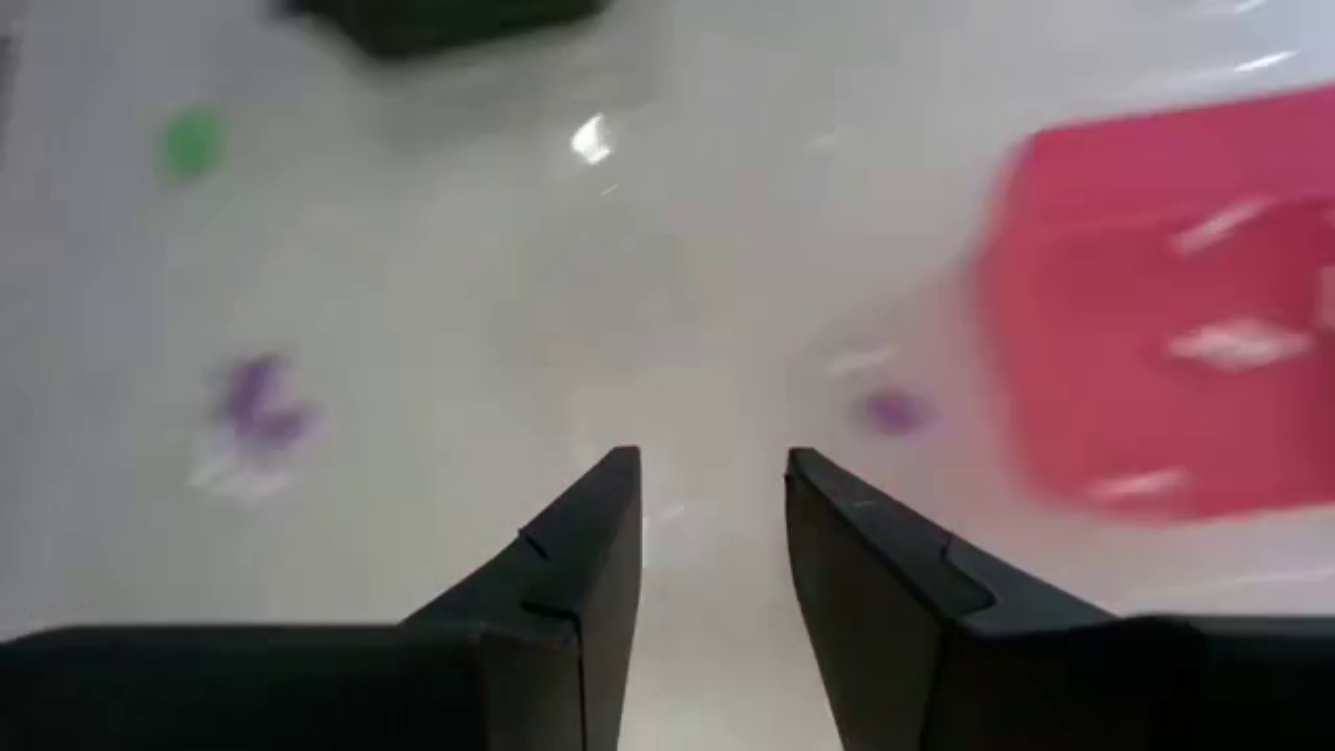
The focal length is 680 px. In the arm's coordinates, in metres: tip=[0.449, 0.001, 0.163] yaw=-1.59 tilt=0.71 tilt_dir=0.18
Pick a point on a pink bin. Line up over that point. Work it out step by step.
Pink bin: pixel (1156, 270)
Spot straight below the gripper: (761, 555)
Gap right in the image ≈ 0.158 m
Gap up in the image ≈ 0.104 m
Image right, in the arm's axes = (cos(yaw), sin(yaw)) = (cos(-1.59), sin(-1.59)) = (-0.019, -1.000)
Image up, in the arm's axes = (-sin(yaw), cos(yaw)) = (1.000, -0.019)
Move = gap right × image right + gap up × image up = 0.158 × (-0.019, -1.000) + 0.104 × (1.000, -0.019) = (0.101, -0.160) m
Target = tip + move = (0.449, 0.001) + (0.101, -0.160) = (0.550, -0.159) m
Length of the move = √(0.101² + (-0.160)²) = 0.189 m
Lined up already (within 0.02 m)? 0.189 ≥ 0.02, so no
